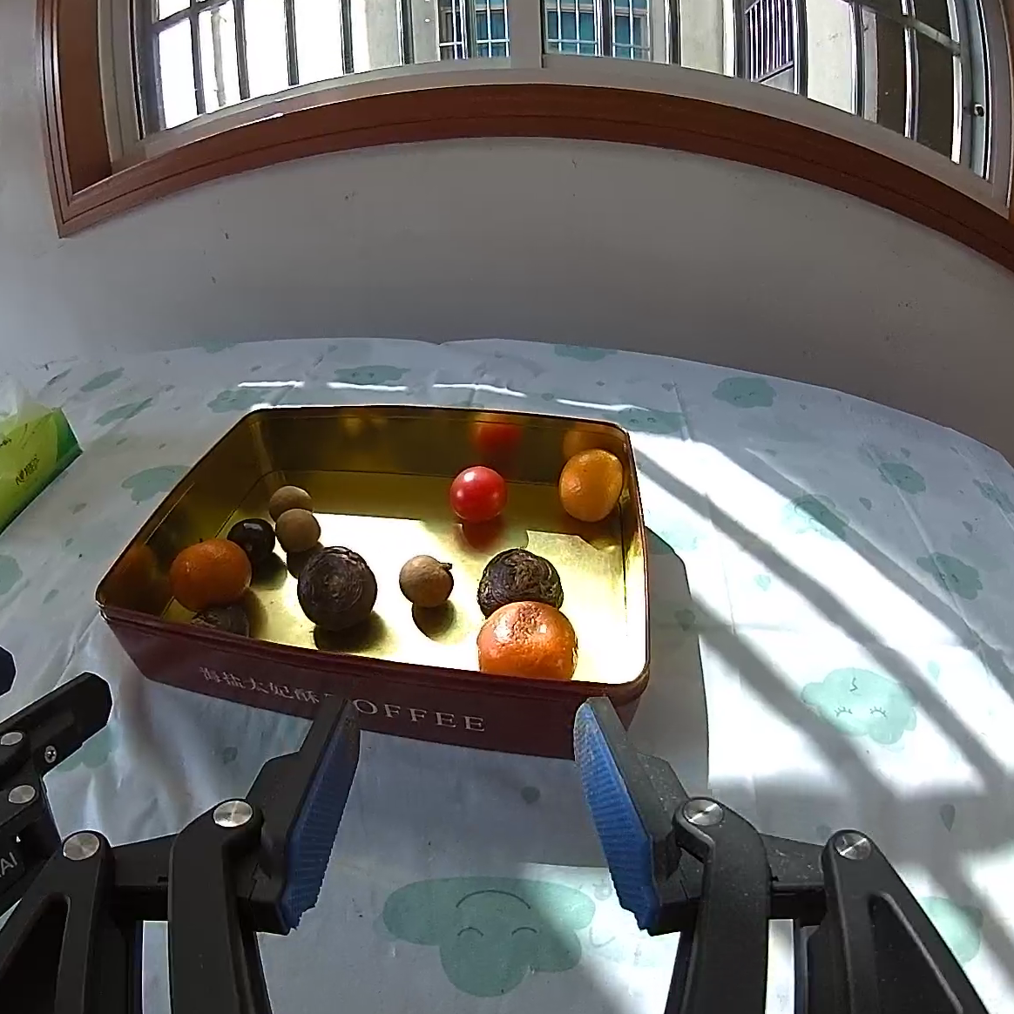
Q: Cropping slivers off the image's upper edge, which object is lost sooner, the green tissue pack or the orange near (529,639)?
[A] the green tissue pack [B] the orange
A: [A]
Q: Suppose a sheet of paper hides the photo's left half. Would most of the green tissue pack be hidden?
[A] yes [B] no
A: [A]
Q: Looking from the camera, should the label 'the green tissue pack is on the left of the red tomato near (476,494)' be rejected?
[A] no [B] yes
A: [A]
